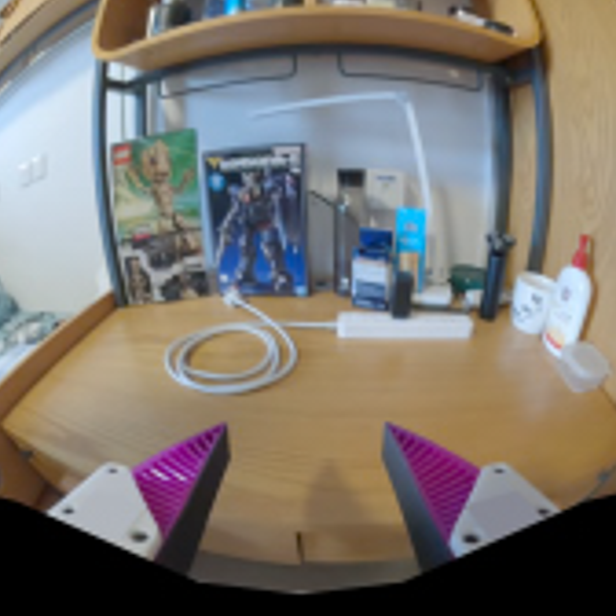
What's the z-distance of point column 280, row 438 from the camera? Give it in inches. 12.7 inches.
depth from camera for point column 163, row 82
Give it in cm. 60.6 centimeters.
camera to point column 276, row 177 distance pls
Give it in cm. 53.9 centimeters.
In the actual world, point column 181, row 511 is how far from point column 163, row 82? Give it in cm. 89.6 centimeters.
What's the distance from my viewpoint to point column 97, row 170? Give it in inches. 19.8 inches.
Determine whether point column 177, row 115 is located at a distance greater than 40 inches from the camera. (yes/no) No.
